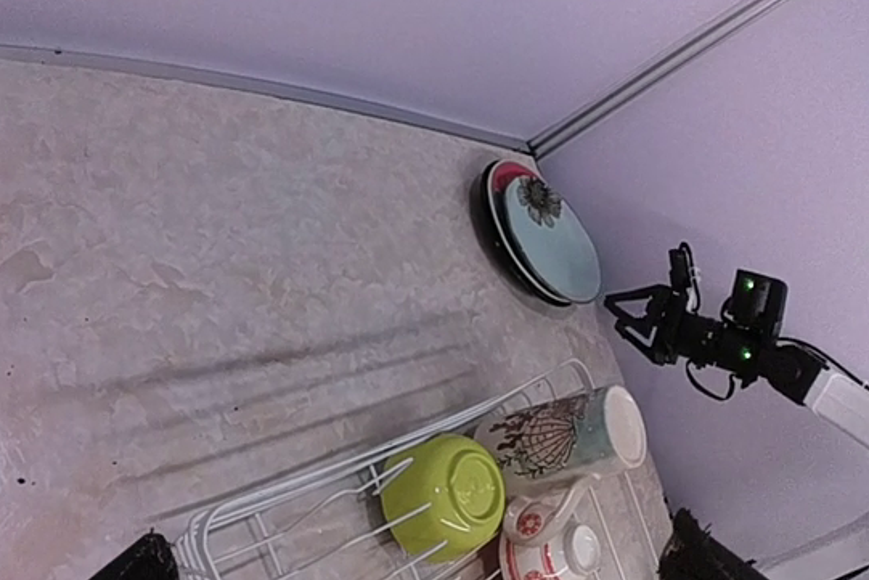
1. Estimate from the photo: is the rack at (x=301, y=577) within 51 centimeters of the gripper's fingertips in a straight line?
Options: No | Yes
Yes
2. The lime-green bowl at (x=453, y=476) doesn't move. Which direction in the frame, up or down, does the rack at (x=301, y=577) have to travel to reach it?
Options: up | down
up
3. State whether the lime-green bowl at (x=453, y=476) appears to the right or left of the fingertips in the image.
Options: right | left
right
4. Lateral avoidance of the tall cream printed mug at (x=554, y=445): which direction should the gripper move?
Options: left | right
left
